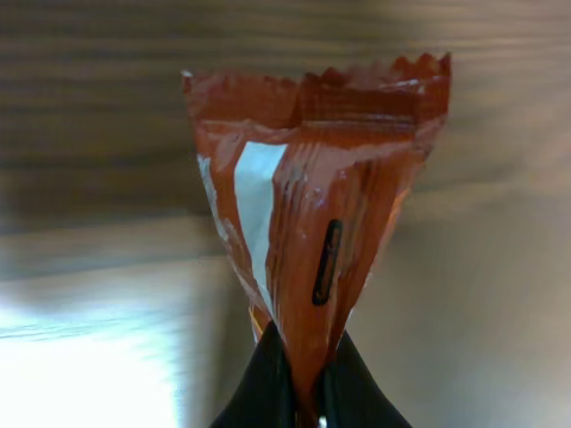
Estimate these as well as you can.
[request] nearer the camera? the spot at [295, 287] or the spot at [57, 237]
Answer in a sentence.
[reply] That would be the spot at [295, 287].
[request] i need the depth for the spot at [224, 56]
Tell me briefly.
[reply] 13.7 cm, roughly.
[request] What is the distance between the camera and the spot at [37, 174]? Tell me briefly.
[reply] Roughly 11.3 cm.
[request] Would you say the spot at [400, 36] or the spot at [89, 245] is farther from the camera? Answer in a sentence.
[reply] My answer is the spot at [400, 36].
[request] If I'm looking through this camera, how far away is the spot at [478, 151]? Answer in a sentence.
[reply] The spot at [478, 151] sits about 21.5 cm away.
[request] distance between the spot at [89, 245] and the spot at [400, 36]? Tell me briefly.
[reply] Around 15.8 cm.
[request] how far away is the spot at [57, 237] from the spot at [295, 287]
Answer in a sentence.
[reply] It comes to 8.1 cm.
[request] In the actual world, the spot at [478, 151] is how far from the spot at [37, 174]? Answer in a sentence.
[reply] It comes to 21.0 cm.
